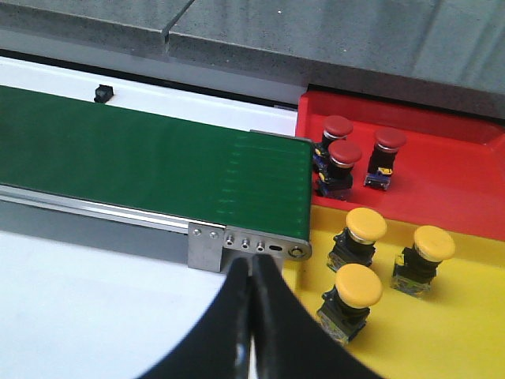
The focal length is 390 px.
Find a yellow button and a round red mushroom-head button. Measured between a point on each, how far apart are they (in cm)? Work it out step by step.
Yellow button: at (358, 286), depth ≈ 30.8 cm
Round red mushroom-head button: at (390, 137), depth ≈ 46.5 cm
Difference across the image ≈ 15.7 cm
Depth difference = 46.5 - 30.8 = 15.7 cm
Distance = sqrt(difference across the image^2 + depth difference^2) = sqrt(15.7^2 + 15.7^2) = 22.2 cm
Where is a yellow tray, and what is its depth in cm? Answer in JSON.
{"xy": [446, 335], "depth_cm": 36.9}
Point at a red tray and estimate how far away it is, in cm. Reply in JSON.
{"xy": [447, 181], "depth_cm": 53.8}
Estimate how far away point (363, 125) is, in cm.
61.7
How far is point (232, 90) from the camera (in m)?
0.632
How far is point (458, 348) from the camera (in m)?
0.360
